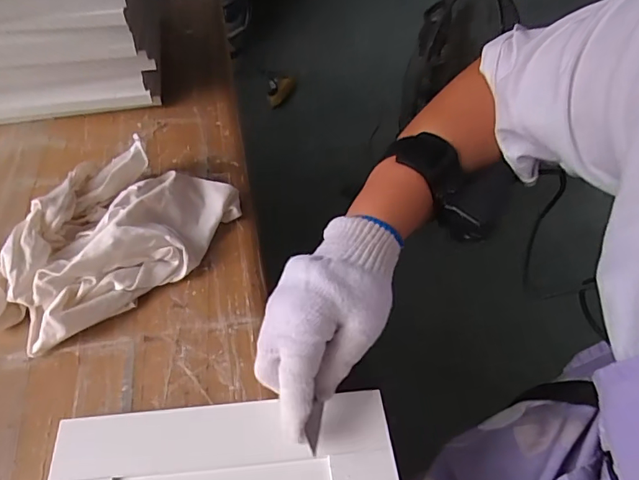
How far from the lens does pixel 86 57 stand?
0.499 metres

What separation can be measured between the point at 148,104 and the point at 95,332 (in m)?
0.307

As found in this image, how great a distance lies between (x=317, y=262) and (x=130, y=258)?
0.168 meters

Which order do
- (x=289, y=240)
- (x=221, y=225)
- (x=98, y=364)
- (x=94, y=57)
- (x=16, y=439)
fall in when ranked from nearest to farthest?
(x=16, y=439) < (x=98, y=364) < (x=221, y=225) < (x=94, y=57) < (x=289, y=240)

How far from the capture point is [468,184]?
0.371 meters

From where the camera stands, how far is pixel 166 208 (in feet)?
1.374

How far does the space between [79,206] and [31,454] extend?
0.200 m

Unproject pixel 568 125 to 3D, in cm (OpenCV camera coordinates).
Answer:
(15.5, -7.2, 31.1)

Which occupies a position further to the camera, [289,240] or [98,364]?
[289,240]

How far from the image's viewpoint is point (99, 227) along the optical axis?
393mm

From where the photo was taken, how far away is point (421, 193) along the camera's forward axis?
0.360m

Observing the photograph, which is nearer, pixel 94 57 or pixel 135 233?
pixel 135 233

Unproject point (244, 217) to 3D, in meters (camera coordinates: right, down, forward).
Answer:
(-0.073, -0.022, 0.458)

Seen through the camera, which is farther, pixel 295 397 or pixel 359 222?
pixel 359 222

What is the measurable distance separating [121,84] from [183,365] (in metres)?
0.356

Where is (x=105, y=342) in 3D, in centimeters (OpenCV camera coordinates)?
(-16.9, 8.1, 36.8)

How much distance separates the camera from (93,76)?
1.717 feet

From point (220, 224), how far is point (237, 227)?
0.66 inches

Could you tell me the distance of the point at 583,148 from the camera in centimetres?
31.0

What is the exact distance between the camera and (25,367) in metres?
0.350

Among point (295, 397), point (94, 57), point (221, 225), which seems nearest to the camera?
point (295, 397)

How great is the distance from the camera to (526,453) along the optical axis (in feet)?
1.303

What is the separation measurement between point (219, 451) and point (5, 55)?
45.7cm
